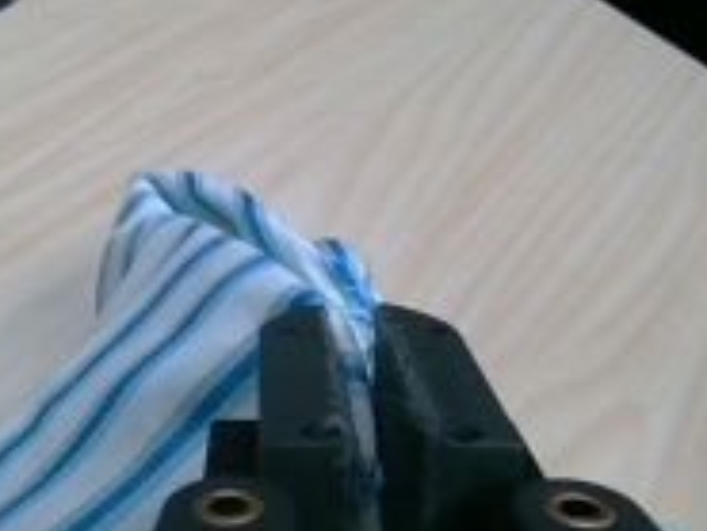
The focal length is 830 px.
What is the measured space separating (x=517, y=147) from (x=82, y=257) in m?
0.178

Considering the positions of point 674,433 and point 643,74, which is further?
point 643,74

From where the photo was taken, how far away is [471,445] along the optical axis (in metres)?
0.079

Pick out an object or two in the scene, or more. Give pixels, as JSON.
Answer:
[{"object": "blue-striped white cloth", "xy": [120, 399]}]

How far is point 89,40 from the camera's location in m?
0.297

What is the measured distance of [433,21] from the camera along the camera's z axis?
373mm

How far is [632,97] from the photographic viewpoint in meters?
0.382

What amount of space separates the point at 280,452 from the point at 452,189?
0.769ft

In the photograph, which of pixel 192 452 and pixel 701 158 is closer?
pixel 192 452

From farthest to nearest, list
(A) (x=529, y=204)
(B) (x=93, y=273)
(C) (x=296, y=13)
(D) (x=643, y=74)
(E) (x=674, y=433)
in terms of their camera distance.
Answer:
(D) (x=643, y=74), (C) (x=296, y=13), (A) (x=529, y=204), (E) (x=674, y=433), (B) (x=93, y=273)

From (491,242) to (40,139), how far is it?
15.5 centimetres

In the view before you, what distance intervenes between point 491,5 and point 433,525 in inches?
13.90

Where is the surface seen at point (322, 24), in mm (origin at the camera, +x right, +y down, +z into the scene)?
(-14, -98, 346)

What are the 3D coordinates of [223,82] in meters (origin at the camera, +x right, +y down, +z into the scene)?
(-0.048, -0.067, 0.304)

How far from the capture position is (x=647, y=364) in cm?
28.0

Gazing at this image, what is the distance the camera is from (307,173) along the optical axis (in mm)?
288

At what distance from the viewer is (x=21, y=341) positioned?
0.211 m

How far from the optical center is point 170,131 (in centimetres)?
27.9
